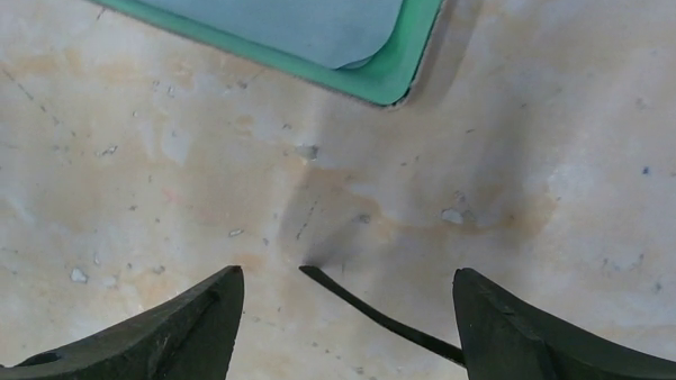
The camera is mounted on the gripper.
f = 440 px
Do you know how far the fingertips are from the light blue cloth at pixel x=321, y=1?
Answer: Measured from the fingertips, the light blue cloth at pixel x=321, y=1 is 0.088 m away.
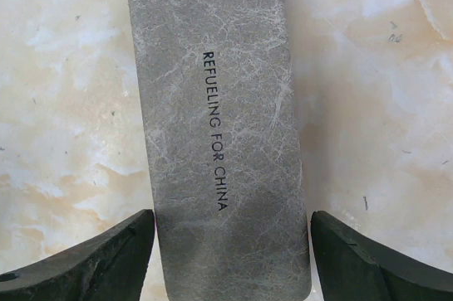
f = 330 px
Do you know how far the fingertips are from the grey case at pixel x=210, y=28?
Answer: Measured from the fingertips, the grey case at pixel x=210, y=28 is 0.081 m away.
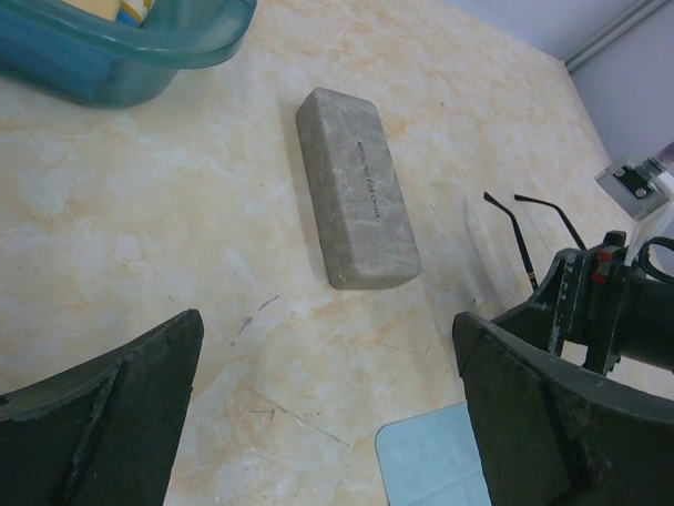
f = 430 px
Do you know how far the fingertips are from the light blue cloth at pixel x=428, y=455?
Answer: Measured from the fingertips, the light blue cloth at pixel x=428, y=455 is 0.209 m away.
